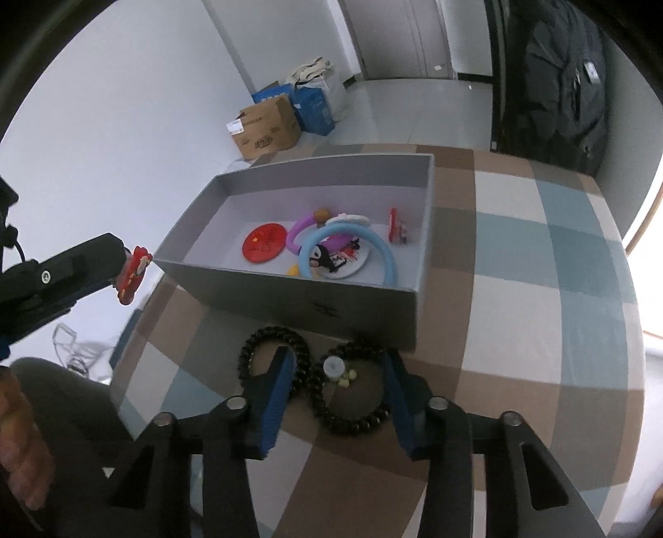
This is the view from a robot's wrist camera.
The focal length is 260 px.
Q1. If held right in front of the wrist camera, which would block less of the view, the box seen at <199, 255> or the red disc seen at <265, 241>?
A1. the red disc

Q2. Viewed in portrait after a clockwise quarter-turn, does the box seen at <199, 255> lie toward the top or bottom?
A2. top

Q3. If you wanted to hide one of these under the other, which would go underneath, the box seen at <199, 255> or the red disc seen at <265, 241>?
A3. the red disc

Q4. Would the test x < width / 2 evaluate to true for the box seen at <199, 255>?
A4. yes

